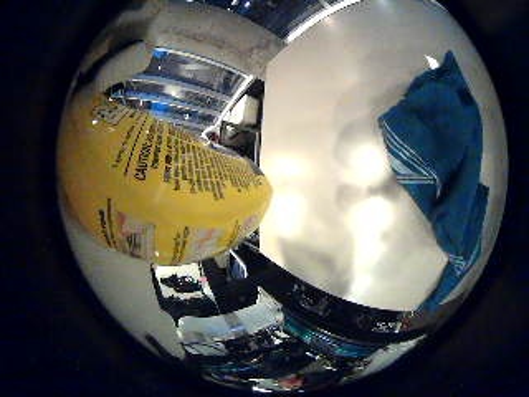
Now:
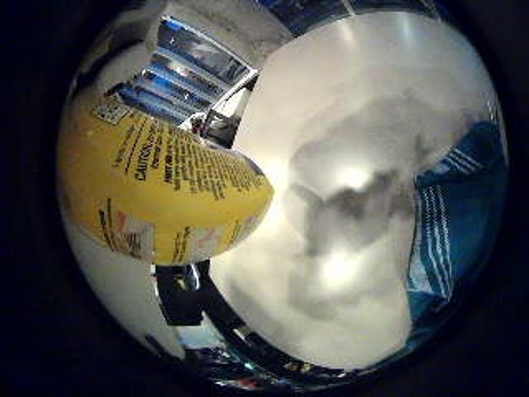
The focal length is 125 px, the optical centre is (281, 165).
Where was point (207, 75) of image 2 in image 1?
[203, 91]
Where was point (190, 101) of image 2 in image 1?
[193, 119]
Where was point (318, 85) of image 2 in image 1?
[315, 85]
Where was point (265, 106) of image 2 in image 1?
[280, 107]
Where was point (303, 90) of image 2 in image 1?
[306, 90]
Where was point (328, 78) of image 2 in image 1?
[321, 79]
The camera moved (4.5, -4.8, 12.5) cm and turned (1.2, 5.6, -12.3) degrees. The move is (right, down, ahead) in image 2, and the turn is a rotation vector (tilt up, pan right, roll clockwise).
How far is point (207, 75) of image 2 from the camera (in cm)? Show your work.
Match in image 1: (203, 91)
Lens distortion: too large to triangulate
Estimated depth ~ 205.5 cm
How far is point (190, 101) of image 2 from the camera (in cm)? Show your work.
Match in image 1: (193, 119)
Lens distortion: too large to triangulate
Estimated depth ~ 319.8 cm
